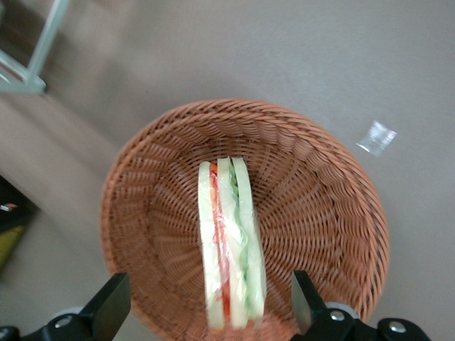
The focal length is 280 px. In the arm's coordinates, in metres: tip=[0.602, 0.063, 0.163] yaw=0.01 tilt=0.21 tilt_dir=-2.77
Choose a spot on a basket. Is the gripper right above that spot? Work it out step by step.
Basket: pixel (323, 223)
Spot straight below the gripper: (235, 208)
Error right in the image ≈ 0.086 m
Error up in the image ≈ -0.034 m
Image right, in the arm's axes = (cos(yaw), sin(yaw)) = (cos(0.01), sin(0.01)) = (1.000, 0.010)
Image up, in the arm's axes = (-sin(yaw), cos(yaw)) = (-0.010, 1.000)
Move = error right × image right + error up × image up = 0.086 × (1.000, 0.010) + (-0.034) × (-0.010, 1.000) = (0.086, -0.033) m
New position = tip + move = (0.602, 0.063) + (0.086, -0.033) = (0.688, 0.030) m
Length of the move = √(0.086² + (-0.033)²) = 0.092 m
Lined up (within 0.02 m)? 0.092 ≥ 0.02, so no
